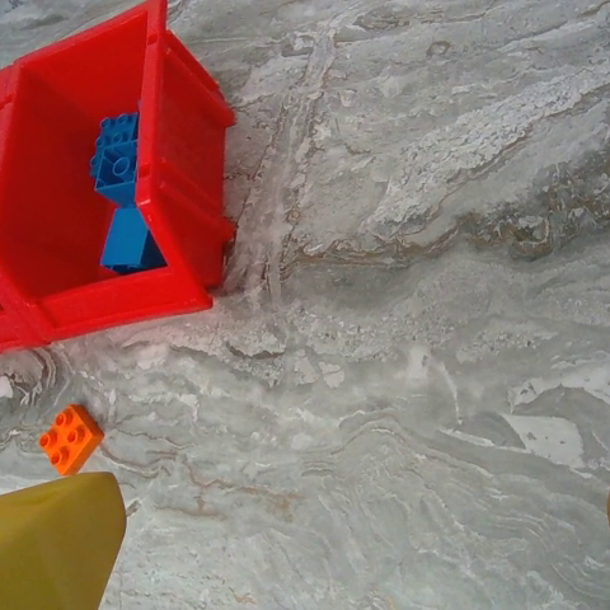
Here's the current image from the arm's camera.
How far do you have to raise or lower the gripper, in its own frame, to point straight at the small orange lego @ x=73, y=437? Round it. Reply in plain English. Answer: The gripper's vertical error to the small orange lego @ x=73, y=437, expressed in its own frame, is 13 cm down.
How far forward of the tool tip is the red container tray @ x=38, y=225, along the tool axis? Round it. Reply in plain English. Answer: The red container tray @ x=38, y=225 lies ahead of the gripper tips, along the gripper axis, by 23 cm.
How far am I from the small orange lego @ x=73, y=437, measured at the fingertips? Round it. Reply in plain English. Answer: Distance from the fingertips to the small orange lego @ x=73, y=437: 28 cm.
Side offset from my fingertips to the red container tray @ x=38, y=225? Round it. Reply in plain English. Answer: The side-to-side move that centers the gripper on the red container tray @ x=38, y=225 is 20 cm to the left.
